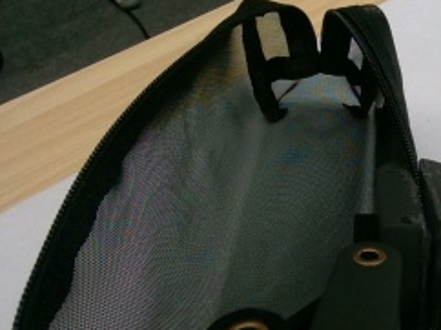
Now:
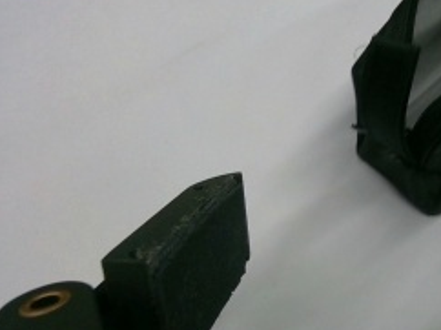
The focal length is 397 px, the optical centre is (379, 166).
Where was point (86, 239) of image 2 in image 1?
out of view
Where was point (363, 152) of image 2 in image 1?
out of view
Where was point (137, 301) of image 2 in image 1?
on the gripper
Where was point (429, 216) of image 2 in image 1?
out of view
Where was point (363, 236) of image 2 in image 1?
out of view
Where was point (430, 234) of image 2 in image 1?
out of view
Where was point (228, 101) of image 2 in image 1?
out of view
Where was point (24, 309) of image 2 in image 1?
on the gripper
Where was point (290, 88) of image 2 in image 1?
out of view
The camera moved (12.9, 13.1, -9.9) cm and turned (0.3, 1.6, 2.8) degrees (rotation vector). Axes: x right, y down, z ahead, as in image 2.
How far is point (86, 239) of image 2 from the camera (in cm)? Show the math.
Same point in image 1: out of view, so can't triangulate
Depth by eye ~ 18.5 cm
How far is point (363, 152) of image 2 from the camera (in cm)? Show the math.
Same point in image 1: out of view, so can't triangulate
Depth by eye ~ 20.9 cm
